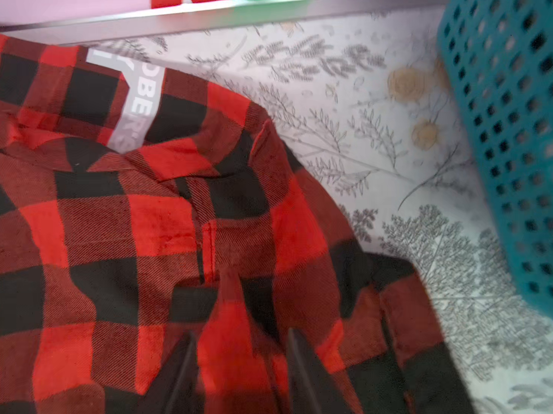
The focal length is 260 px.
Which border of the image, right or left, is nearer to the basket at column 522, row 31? right
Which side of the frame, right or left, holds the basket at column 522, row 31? right
